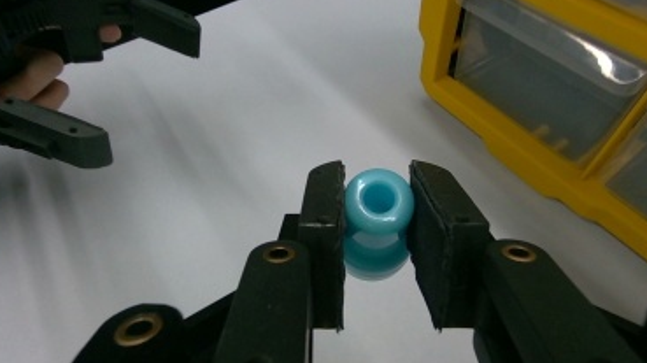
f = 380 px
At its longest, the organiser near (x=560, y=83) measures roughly 4.3 inches.
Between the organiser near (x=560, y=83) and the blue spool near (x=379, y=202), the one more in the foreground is the blue spool.
